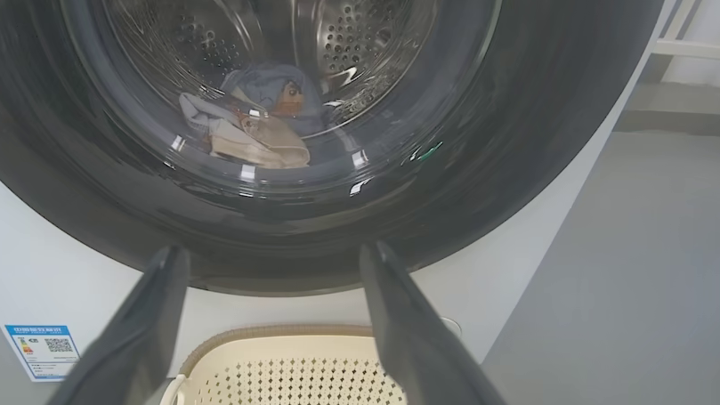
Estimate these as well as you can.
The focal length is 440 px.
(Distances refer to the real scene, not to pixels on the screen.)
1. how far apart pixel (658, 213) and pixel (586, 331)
approx 43.8 centimetres
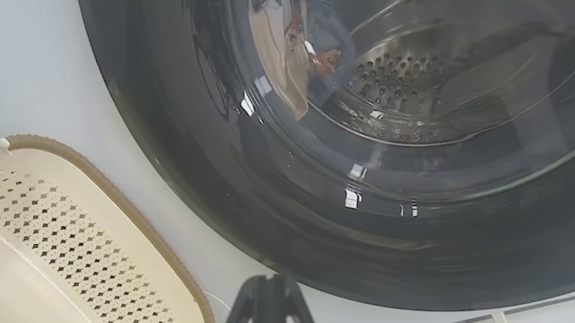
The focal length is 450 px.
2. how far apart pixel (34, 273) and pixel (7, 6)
approx 27.0 centimetres
